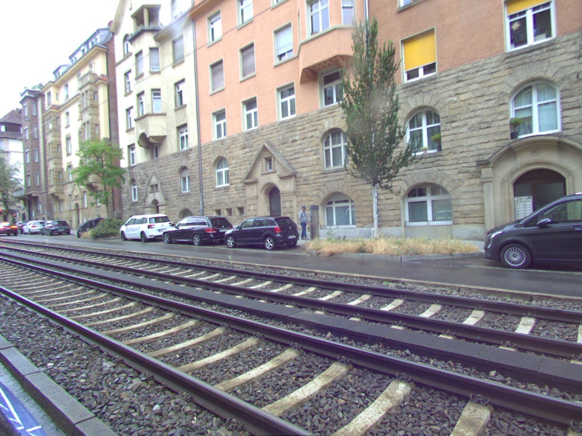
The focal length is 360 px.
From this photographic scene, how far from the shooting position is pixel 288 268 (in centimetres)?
948

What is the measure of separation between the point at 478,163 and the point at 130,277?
1265cm

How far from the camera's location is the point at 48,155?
152ft

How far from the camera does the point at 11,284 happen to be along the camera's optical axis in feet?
31.5

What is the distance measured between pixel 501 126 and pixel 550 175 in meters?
2.42

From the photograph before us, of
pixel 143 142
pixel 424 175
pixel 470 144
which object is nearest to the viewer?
pixel 470 144

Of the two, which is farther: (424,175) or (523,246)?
(424,175)

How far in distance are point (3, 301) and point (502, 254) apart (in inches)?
457

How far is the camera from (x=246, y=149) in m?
23.0

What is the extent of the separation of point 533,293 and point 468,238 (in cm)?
566

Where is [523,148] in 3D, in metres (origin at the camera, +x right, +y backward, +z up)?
(8.49, -13.22, 2.49)

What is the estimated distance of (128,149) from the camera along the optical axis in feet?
111

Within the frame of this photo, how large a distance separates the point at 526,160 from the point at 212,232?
45.2 ft

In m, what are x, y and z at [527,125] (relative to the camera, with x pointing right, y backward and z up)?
(8.97, -13.74, 3.43)

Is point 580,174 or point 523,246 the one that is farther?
point 580,174

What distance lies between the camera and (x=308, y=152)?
1971cm

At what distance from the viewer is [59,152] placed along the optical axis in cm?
4542

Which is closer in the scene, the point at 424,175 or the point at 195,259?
the point at 195,259

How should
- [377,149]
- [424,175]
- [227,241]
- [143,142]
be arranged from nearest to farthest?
[377,149]
[424,175]
[227,241]
[143,142]

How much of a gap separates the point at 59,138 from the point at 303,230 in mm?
41170

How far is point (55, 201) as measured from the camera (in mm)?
46639

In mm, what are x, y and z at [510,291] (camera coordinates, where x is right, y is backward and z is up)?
(5667, -9333, -1837)

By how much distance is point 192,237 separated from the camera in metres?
18.9
